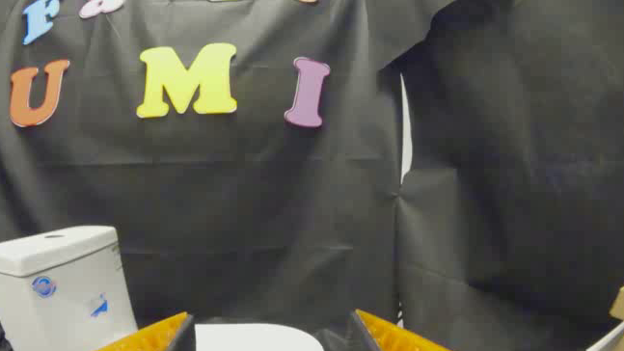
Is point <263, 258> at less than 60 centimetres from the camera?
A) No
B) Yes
A
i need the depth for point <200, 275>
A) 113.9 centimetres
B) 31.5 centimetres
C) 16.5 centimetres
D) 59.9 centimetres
A
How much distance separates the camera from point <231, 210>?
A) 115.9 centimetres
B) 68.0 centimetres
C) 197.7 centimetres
A
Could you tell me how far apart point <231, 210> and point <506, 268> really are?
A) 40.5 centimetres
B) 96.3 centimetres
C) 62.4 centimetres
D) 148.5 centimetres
B
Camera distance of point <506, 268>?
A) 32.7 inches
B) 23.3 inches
B
